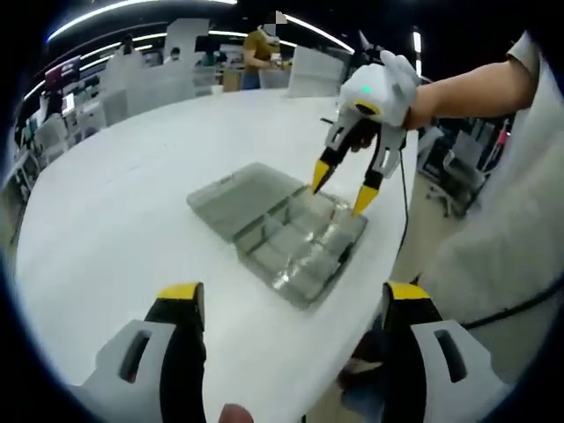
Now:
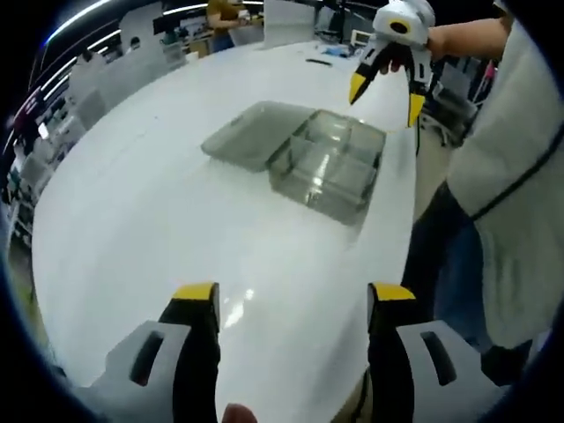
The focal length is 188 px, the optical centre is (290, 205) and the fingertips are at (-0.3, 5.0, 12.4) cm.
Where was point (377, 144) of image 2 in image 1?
[357, 228]
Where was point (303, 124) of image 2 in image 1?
[284, 200]
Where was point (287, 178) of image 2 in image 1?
[248, 258]
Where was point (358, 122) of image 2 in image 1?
[341, 205]
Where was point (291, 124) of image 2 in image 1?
[274, 196]
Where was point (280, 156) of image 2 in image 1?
[251, 232]
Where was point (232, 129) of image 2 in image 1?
[219, 188]
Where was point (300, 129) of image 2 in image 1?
[279, 205]
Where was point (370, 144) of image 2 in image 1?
[349, 229]
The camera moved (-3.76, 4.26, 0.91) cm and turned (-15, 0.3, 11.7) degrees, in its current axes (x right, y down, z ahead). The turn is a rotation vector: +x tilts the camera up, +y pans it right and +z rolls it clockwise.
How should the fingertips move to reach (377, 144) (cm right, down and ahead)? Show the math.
Same point in image 1: (357, 228)
Lens distortion: too large to triangulate
Estimated depth ≈ 26.7 cm
Right of the camera ≈ 14.1 cm
Down from the camera ≈ -9.9 cm
From the fingertips = (right, down, depth) - fingertips = (14.1, -9.9, 26.7) - (-0.3, 5.0, 12.4) = (14.4, -14.9, 14.3) cm
Is that point where the fingertips would close? no
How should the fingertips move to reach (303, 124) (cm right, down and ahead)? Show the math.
Same point in image 1: (284, 200)
Lens distortion: too large to triangulate
Estimated depth ≈ 24.8 cm
Right of the camera ≈ 1.9 cm
Down from the camera ≈ -11.4 cm
From the fingertips = (right, down, depth) - fingertips = (1.9, -11.4, 24.8) - (-0.3, 5.0, 12.4) = (2.2, -16.4, 12.4) cm
Is that point where the fingertips would close? no
